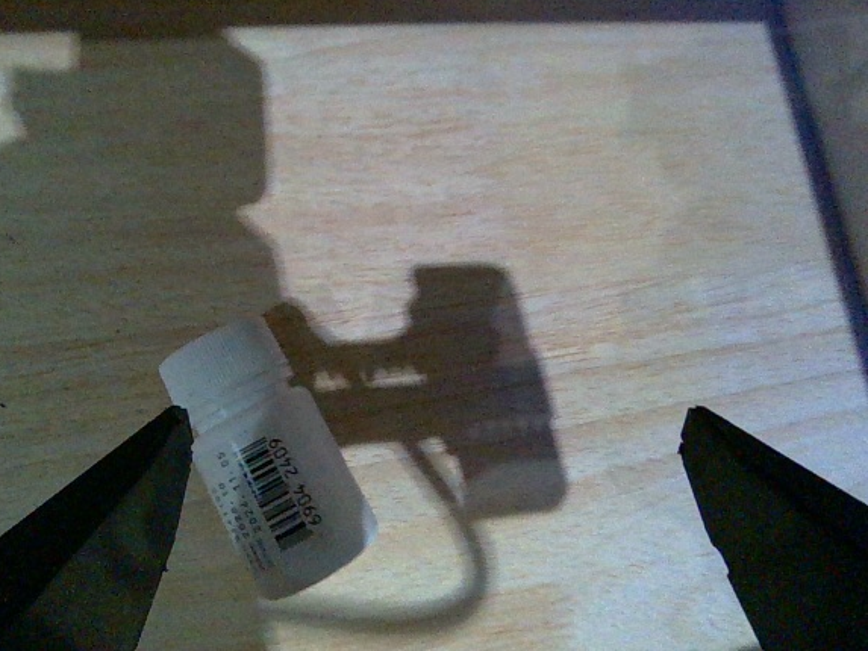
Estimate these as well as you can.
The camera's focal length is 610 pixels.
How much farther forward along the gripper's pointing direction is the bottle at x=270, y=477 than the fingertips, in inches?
0.3 in
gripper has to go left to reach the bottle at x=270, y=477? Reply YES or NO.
YES
